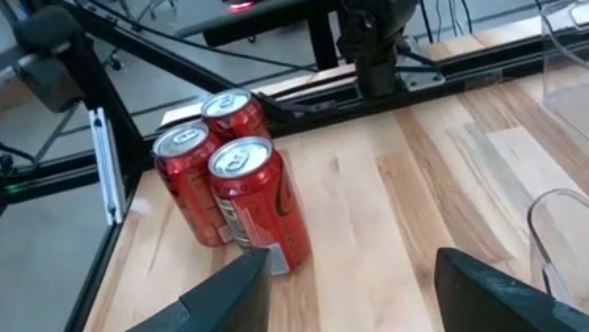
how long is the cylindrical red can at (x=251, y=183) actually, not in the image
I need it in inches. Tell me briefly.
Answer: close to 5.0 in
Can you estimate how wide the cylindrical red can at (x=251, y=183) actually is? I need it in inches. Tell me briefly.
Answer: About 2.4 in across.
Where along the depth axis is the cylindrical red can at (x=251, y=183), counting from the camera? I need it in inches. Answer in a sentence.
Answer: I'd estimate 13.2 in.
